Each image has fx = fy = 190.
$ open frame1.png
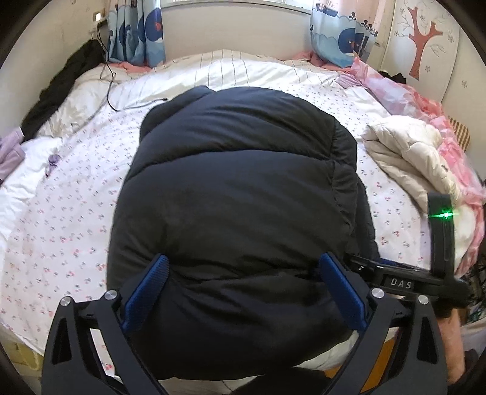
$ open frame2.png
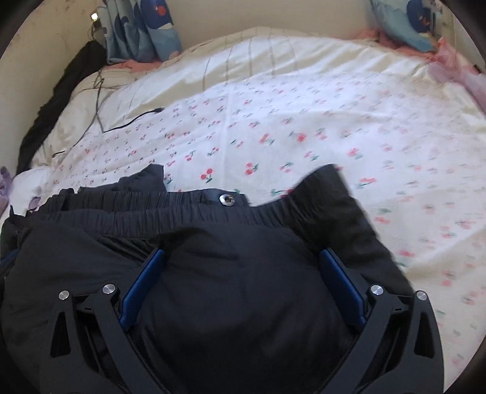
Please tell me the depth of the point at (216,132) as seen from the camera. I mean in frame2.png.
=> ~237 mm
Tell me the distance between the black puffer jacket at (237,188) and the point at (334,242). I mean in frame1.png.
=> ~78 mm
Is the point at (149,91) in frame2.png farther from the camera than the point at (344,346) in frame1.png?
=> yes
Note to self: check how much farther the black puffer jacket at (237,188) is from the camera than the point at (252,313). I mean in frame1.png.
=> ~22 mm
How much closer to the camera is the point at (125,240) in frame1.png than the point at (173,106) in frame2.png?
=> 218 mm
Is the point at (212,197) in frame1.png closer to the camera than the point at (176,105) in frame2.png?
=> yes
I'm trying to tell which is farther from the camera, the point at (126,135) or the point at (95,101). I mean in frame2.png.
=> the point at (95,101)
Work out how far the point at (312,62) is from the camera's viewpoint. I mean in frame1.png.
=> ~828 mm
